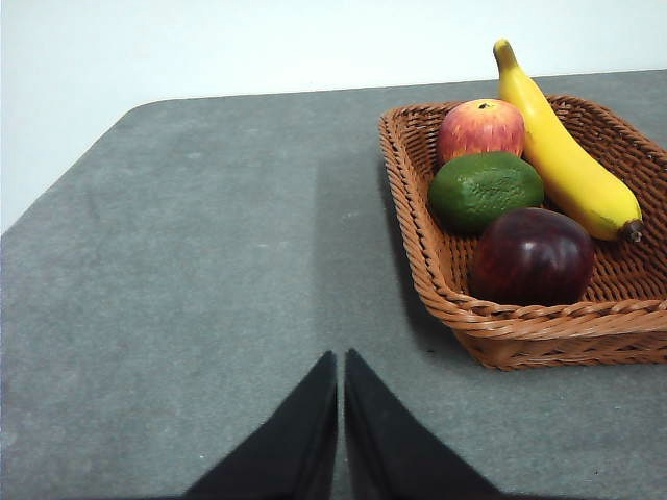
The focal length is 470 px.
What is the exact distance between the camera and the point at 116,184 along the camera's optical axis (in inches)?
18.45

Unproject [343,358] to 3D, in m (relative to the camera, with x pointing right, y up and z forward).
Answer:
(0.001, -0.062, 0.272)

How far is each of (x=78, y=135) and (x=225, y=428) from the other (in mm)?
630

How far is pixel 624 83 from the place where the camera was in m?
0.657

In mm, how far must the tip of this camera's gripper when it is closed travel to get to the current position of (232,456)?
50

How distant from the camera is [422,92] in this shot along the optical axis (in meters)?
0.670

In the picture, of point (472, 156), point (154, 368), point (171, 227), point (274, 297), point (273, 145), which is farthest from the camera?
point (273, 145)

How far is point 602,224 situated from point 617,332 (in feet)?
0.417

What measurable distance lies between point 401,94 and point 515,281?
47.4 centimetres

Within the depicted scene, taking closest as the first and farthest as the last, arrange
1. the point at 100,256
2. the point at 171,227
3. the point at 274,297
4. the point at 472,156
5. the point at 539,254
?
the point at 539,254 < the point at 274,297 < the point at 472,156 < the point at 100,256 < the point at 171,227

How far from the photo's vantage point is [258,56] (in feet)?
2.171

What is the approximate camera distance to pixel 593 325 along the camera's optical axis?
20.5cm

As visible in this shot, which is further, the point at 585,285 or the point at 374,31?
the point at 374,31

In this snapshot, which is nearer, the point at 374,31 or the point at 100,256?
the point at 100,256

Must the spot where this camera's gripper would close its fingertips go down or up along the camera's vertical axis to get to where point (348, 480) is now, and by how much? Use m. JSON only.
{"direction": "down", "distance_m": 0.074}

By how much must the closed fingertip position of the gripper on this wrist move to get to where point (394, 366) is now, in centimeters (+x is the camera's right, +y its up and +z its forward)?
(2.9, -3.5, 14.2)

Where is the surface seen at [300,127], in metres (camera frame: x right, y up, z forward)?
(-0.050, 0.151, 0.578)

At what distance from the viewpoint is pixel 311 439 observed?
3.20 inches

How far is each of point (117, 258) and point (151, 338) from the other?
101 mm

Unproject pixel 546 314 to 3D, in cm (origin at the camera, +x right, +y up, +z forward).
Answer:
(9.0, -2.8, 20.8)

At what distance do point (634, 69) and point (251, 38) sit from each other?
22.07 inches

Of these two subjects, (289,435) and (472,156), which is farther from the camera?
(472,156)

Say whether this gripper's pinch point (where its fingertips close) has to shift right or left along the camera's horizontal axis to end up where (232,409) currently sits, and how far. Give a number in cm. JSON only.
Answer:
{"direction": "left", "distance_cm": 5.7}

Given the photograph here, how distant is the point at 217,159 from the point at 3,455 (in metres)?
0.342

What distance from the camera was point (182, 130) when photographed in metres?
0.587

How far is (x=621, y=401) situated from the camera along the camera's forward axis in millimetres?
240

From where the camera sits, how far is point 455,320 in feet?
0.689
